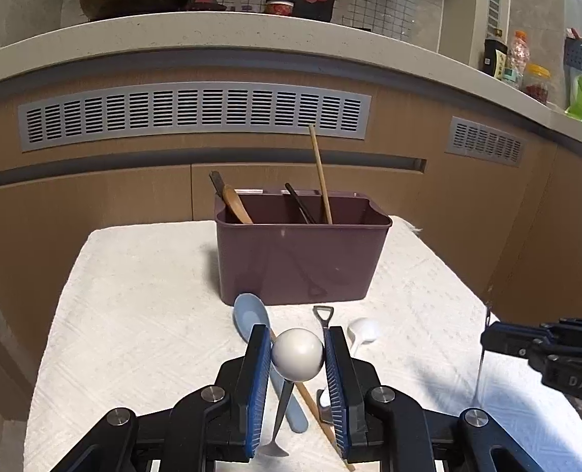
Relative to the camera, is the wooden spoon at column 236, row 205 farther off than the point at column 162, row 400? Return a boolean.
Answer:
true
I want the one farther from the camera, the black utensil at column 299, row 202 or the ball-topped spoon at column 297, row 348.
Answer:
the black utensil
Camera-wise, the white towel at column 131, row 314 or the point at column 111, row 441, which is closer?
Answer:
the point at column 111, row 441
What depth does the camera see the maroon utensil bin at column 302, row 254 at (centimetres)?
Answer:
32.0 cm
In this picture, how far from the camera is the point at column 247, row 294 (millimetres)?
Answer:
325 mm
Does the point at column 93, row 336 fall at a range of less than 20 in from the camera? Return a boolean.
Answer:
true
